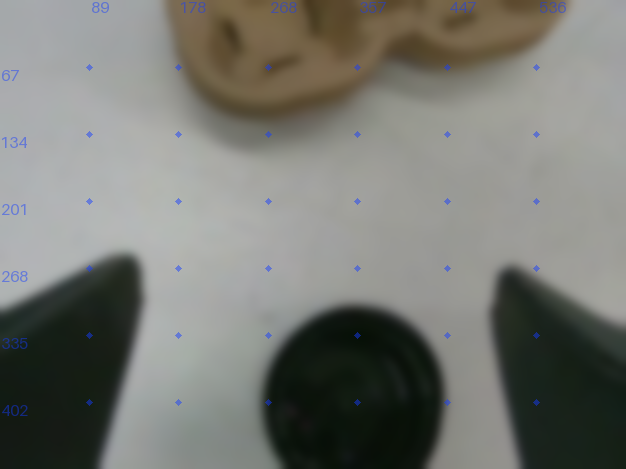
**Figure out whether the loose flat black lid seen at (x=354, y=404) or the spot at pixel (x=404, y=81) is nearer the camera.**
The loose flat black lid seen at (x=354, y=404).

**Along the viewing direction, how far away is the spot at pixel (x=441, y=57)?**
Roughly 0.339 m.

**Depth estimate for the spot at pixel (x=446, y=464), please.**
Roughly 0.366 m.

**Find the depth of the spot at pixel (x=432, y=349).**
Roughly 0.373 m.

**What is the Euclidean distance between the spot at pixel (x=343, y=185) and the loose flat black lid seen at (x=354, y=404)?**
Roughly 0.121 m.

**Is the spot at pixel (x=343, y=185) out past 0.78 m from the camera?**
Nope.

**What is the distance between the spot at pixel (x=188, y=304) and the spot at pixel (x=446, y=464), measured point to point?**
Roughly 0.166 m.

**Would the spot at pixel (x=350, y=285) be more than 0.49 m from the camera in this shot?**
Nope.

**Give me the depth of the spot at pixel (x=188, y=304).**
Roughly 0.358 m.

